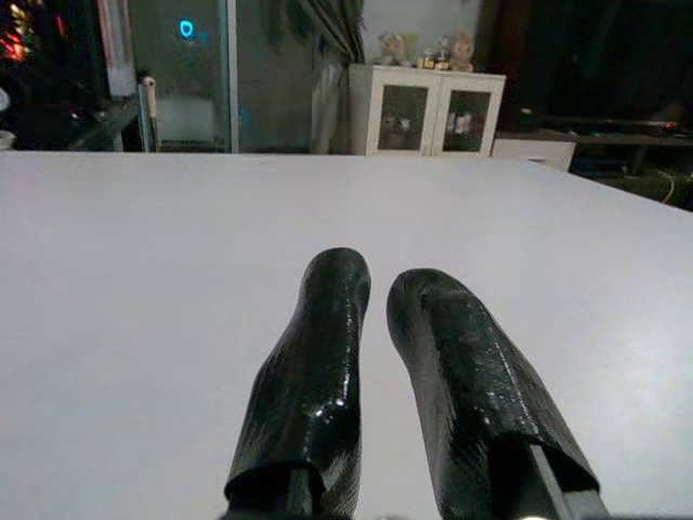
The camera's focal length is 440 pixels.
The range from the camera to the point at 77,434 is 175mm.
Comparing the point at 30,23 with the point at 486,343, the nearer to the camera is the point at 486,343.
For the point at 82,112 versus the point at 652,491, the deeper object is the point at 82,112.
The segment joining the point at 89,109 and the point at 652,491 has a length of 1232mm.
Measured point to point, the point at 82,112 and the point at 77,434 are 1086mm apart.
